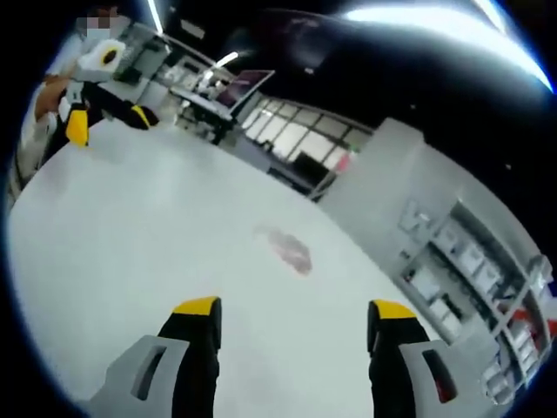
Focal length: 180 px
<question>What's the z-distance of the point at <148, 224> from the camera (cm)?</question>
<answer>around 15.9 cm</answer>
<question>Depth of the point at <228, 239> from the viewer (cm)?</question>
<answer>around 25.2 cm</answer>
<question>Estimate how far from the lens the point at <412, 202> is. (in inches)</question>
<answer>around 89.1 in</answer>
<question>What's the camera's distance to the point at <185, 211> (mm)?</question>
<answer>around 231 mm</answer>
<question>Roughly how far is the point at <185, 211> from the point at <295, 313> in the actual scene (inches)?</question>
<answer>around 8.0 in</answer>
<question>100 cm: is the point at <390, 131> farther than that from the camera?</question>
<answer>yes</answer>
